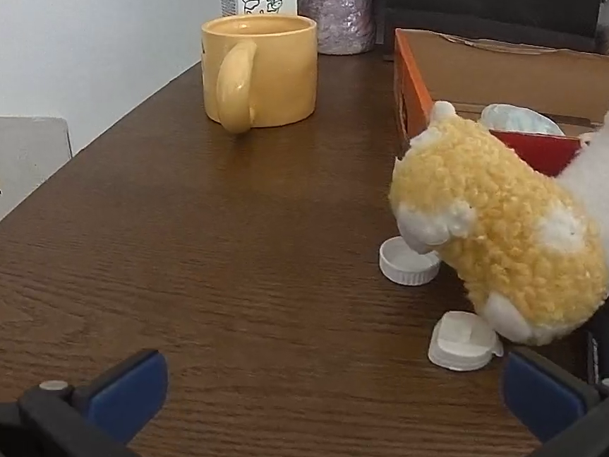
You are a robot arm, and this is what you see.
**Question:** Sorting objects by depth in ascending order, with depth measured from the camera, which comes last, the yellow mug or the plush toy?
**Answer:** The yellow mug.

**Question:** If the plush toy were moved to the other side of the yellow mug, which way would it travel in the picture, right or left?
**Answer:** Left.

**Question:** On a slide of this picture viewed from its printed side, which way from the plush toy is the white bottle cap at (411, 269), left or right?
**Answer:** Left.

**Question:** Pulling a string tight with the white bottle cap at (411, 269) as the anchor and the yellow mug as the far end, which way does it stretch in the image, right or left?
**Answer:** Left.

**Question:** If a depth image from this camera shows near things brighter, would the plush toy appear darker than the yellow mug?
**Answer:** No.

